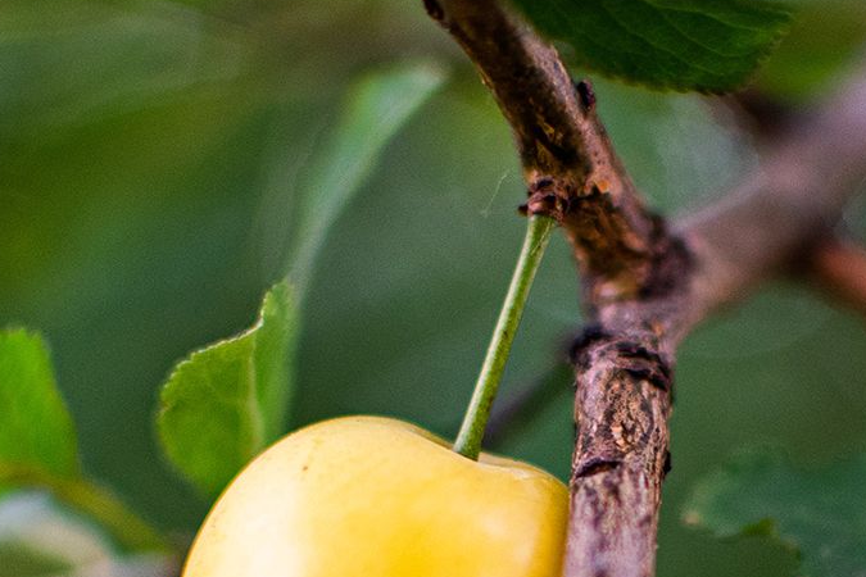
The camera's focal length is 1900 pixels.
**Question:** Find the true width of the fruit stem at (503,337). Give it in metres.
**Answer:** Somewhere near 0.001 metres.

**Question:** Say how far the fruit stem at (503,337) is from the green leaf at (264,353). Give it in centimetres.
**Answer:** About 2.1 centimetres apart.

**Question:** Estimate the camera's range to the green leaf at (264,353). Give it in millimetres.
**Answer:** It's roughly 122 millimetres from the lens.

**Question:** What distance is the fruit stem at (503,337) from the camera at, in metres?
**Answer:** Depth: 0.107 metres.

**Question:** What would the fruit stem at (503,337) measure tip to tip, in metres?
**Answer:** Looks like 0.014 metres.

